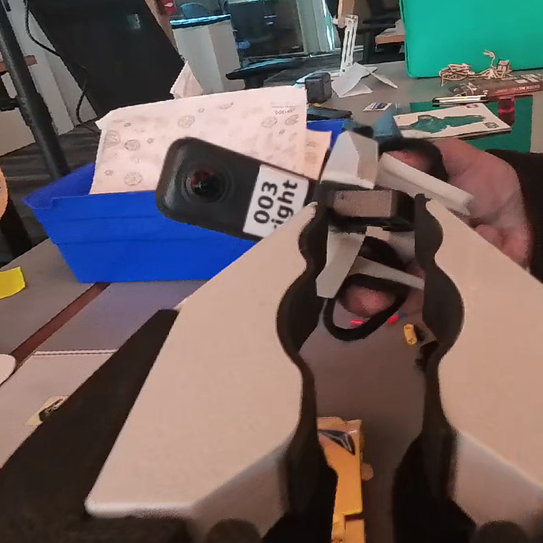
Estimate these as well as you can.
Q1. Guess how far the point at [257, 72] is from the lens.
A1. 169 cm

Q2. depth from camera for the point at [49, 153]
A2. 76 cm

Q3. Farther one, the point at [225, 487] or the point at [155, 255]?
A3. The point at [155, 255]

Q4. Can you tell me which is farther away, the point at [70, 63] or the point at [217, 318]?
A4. The point at [70, 63]

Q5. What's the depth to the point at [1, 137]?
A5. 466 cm

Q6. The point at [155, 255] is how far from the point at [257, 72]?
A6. 130 cm

